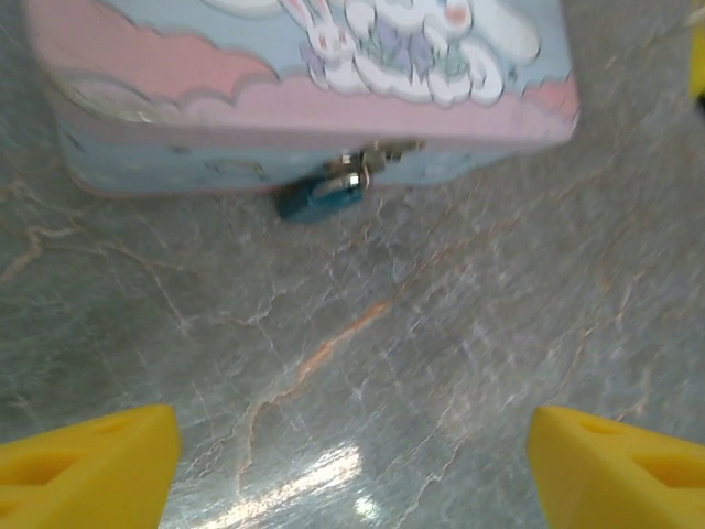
- How far away along the pointing direction is the pale-blue cartoon tin at <331, 66> from the gripper fingertips? Measure in millimeters.
= 51
- Relative to my fingertips, how far to the side is the pale-blue cartoon tin at <331, 66>? Measure in millimeters. Positive means right.
= -6
- If you want to line up with the padlock at <320, 196>, is it a left or a right move?
= left
- Is the padlock at <320, 196> beyond where the jaws end up after a 200 mm advance along their pointing direction? True or false?
= False
